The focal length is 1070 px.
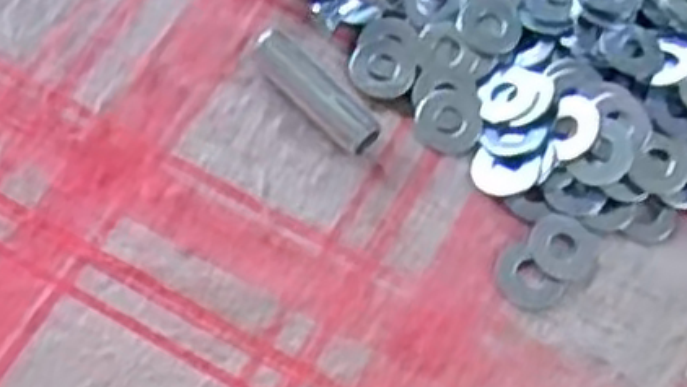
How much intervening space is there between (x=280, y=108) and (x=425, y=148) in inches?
1.68

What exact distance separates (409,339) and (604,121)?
8.1cm

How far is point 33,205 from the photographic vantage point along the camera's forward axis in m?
0.290

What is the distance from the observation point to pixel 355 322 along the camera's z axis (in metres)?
0.284

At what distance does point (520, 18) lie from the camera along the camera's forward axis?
316 millimetres

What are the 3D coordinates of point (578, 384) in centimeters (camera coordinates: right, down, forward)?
(6.1, 5.0, 28.2)

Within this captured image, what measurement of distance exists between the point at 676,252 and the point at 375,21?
0.351 ft

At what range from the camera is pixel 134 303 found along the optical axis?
28.1cm

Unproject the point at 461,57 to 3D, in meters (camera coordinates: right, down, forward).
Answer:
(0.034, -0.039, 0.313)

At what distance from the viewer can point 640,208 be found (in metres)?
0.302

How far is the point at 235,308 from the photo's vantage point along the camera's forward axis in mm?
284

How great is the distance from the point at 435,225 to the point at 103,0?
0.118 m

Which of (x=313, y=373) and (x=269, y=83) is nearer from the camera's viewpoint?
(x=313, y=373)

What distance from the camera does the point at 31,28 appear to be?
12.20 inches

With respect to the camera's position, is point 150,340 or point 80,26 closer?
point 150,340

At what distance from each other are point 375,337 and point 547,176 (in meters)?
0.066

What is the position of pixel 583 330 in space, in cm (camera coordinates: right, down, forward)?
(6.4, 3.7, 28.8)

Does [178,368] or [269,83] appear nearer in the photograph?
[178,368]

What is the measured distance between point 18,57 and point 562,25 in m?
0.158

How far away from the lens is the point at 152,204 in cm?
29.3

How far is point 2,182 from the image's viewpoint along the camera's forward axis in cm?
29.2
